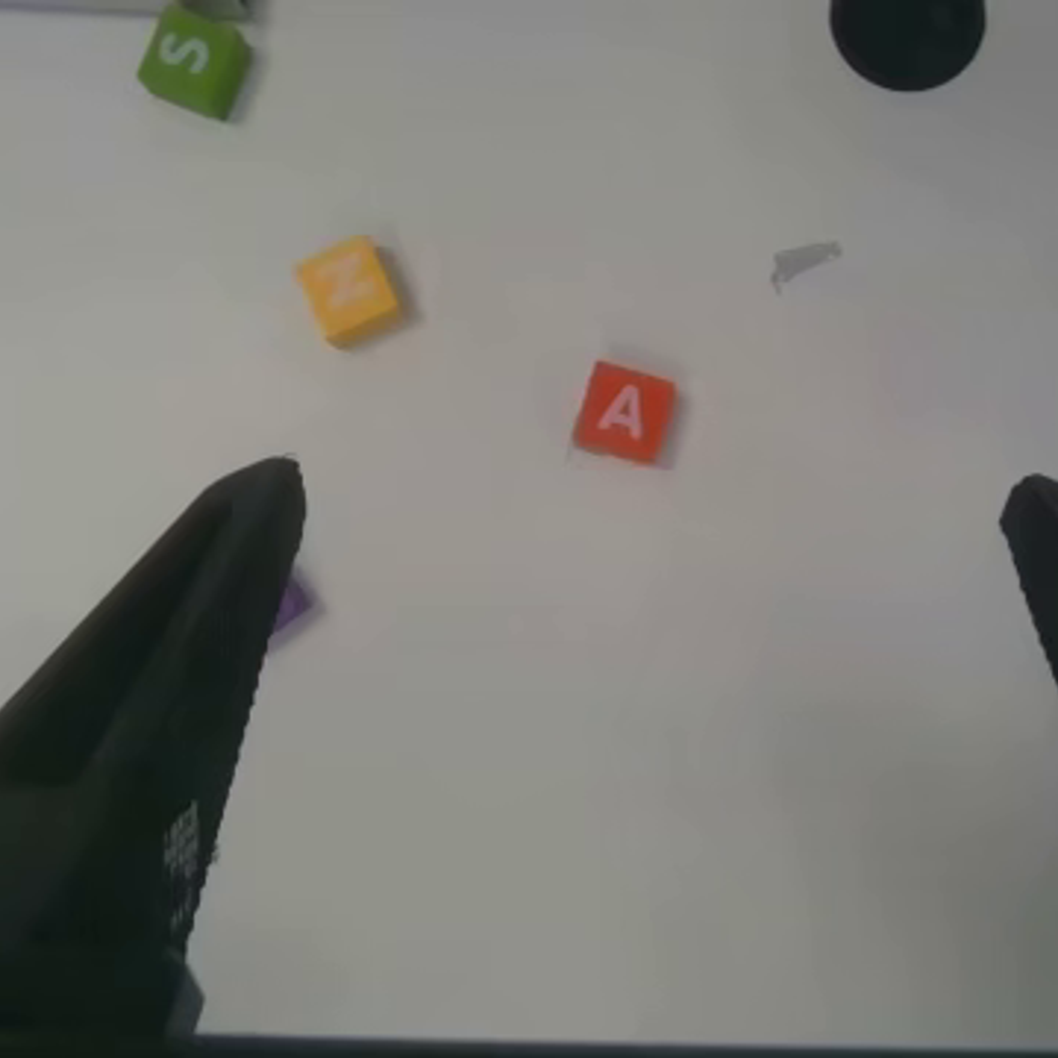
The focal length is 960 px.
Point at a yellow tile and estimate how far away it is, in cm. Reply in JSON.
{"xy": [345, 283], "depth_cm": 33.8}
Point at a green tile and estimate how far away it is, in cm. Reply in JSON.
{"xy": [195, 60], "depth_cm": 34.0}
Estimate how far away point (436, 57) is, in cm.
35.7
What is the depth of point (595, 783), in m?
0.345
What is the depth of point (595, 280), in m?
0.354
